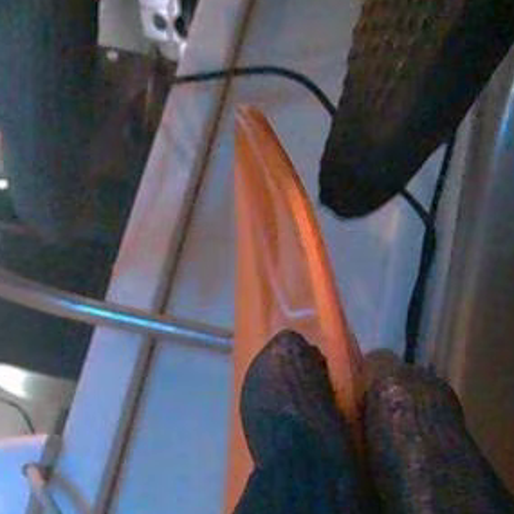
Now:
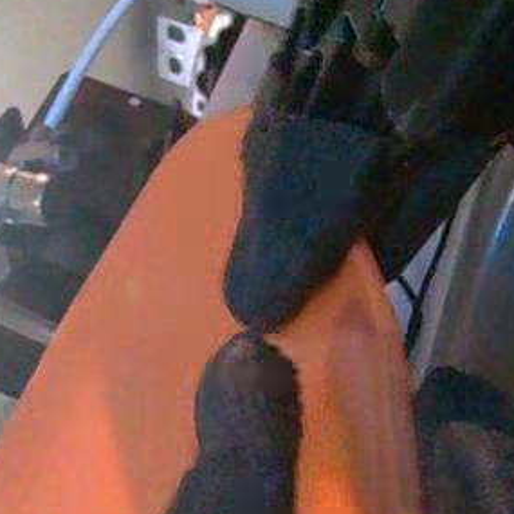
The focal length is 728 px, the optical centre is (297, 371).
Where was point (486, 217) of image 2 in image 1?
[489, 118]
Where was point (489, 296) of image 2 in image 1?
[502, 200]
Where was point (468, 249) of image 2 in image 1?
[474, 155]
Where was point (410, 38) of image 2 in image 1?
moved
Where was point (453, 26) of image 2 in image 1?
moved
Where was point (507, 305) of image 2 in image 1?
out of view
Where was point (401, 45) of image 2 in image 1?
moved
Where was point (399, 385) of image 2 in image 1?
moved
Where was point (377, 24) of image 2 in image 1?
out of view
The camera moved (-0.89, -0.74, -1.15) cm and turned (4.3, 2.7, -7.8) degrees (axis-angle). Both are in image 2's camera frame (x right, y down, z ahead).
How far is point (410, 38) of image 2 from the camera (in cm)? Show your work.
Match in image 1: it moved, so can't triangulate
Depth by eye ≈ 8.8 cm
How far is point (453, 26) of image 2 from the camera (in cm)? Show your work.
Match in image 1: it moved, so can't triangulate
Depth by eye ≈ 8.0 cm
